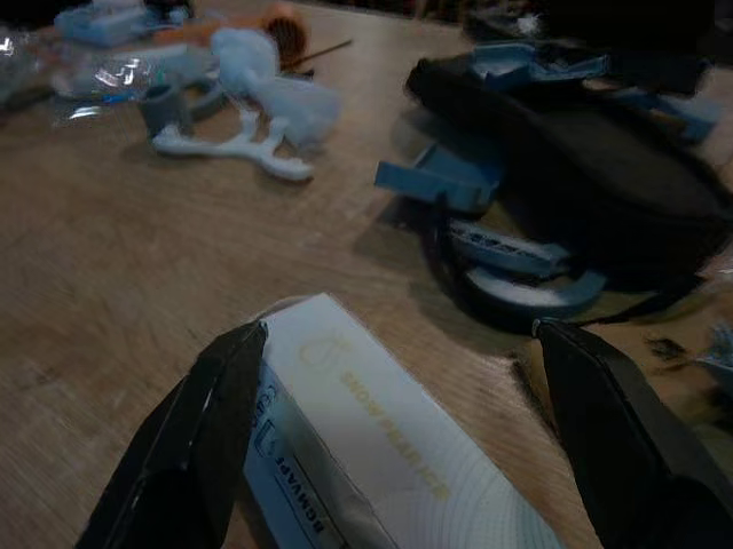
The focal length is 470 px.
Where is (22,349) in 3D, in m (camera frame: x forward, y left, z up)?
(0.172, 0.127, -0.030)

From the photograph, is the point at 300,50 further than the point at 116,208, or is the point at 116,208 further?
the point at 300,50

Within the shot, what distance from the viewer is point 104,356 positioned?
16.8 cm

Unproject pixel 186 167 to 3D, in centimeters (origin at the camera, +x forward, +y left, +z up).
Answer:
(27.0, 10.3, 5.9)

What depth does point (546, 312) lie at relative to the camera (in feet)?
0.526

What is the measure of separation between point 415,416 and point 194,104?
282mm

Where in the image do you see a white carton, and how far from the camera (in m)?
(377, 447), 0.105 m

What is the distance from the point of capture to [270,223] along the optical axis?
225mm

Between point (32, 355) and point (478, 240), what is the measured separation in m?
0.170

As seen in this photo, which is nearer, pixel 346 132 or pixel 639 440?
pixel 639 440

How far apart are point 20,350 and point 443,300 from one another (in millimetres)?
160

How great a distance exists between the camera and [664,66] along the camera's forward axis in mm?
247

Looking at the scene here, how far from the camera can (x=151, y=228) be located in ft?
0.742

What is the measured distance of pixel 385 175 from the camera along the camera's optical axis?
0.651ft

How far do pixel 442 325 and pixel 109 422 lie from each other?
11.6 cm

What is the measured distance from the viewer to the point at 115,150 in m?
0.292

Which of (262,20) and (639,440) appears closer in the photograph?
(639,440)

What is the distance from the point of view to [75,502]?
12.9 cm
